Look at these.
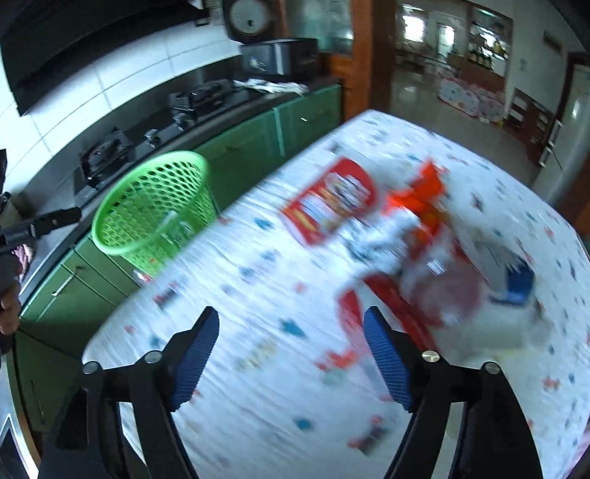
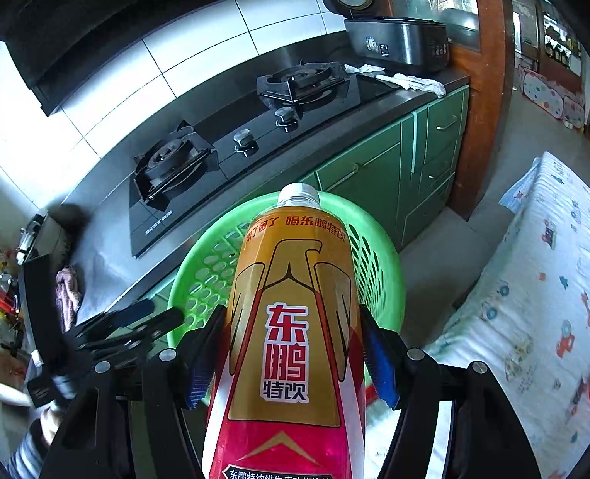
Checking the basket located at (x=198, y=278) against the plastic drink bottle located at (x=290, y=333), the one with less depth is the plastic drink bottle.
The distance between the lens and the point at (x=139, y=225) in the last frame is seventeen inches.
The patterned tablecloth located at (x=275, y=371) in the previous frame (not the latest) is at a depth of eight inches.
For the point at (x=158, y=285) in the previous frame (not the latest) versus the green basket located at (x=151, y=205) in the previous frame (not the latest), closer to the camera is the point at (x=158, y=285) in the previous frame (not the latest).
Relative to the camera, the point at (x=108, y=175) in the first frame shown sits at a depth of twenty inches.
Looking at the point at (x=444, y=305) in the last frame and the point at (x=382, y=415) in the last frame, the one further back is the point at (x=444, y=305) in the last frame.
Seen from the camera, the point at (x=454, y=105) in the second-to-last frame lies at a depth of one hundred inches.
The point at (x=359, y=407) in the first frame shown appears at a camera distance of seven inches.
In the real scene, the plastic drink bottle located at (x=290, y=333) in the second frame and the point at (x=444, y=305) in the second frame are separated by forty inches, point to point.
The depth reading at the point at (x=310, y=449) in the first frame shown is six inches.
